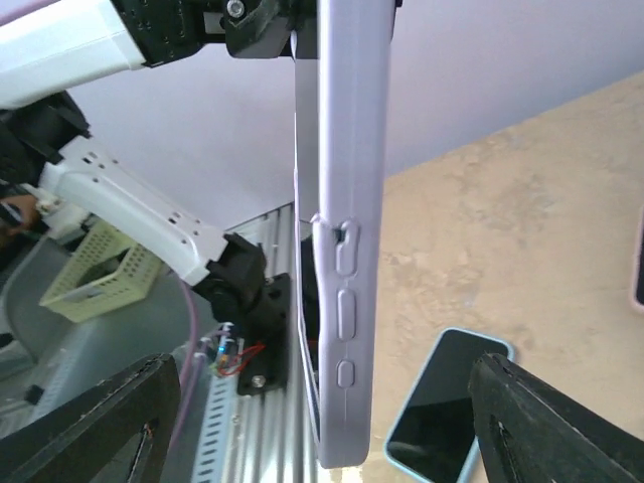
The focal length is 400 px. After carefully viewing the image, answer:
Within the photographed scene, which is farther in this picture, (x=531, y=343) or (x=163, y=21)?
(x=531, y=343)

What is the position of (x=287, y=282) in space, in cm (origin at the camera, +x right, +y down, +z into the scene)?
(-5.4, 6.6, 61.2)

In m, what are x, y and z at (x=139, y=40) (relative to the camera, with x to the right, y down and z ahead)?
(-0.127, -0.138, 0.271)

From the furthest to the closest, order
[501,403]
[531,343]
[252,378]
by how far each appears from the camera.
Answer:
[252,378]
[531,343]
[501,403]

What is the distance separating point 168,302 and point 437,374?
52.9cm

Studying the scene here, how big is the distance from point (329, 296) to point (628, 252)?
46.0 centimetres

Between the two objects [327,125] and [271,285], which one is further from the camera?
[271,285]

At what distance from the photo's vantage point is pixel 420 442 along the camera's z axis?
354mm

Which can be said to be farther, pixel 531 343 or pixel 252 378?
pixel 252 378

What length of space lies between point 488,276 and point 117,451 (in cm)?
45.6

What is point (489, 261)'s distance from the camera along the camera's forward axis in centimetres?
48.0

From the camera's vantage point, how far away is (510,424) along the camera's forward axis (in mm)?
79

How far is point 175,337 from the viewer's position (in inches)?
25.42

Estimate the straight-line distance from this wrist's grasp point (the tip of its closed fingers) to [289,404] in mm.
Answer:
400

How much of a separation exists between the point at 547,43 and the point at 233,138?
21.66 inches

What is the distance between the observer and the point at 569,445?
0.061 metres

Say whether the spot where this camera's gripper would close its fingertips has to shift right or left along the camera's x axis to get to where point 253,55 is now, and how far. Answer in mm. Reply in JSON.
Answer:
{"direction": "left", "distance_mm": 30}

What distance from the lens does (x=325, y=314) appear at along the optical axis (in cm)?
7.8

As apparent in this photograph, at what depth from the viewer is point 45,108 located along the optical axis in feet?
1.208

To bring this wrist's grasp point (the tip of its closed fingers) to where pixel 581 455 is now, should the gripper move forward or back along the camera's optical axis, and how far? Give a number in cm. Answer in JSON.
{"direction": "back", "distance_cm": 3.7}

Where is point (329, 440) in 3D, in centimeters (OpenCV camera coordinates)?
(0.2, 4.7, 9.2)

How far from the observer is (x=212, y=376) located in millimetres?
544

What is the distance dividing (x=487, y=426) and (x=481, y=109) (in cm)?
70.4

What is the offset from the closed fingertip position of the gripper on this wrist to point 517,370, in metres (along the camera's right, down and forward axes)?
(0.040, -0.006, -0.014)

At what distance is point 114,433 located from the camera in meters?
0.072

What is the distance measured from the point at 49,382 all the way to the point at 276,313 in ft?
1.636

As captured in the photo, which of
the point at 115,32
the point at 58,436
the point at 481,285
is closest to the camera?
the point at 58,436
